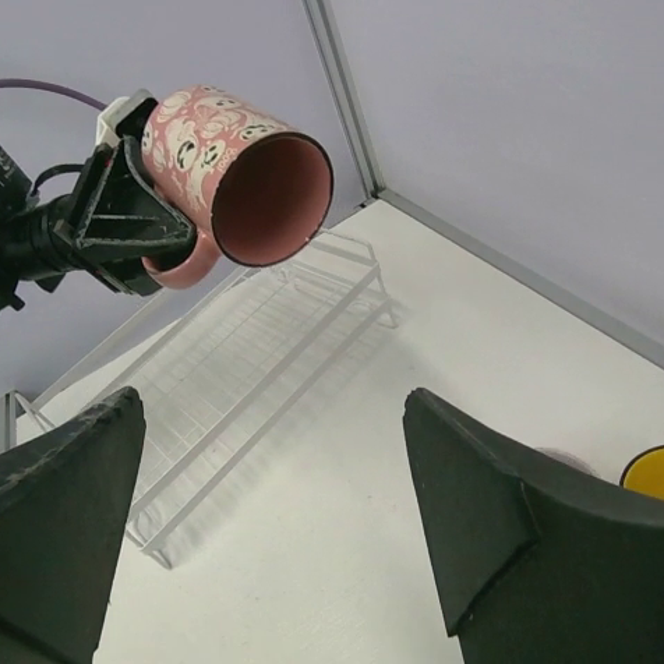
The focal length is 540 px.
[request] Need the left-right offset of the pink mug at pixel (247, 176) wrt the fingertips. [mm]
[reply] left: 22
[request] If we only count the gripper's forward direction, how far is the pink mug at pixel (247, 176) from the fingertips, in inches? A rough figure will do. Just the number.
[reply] 10
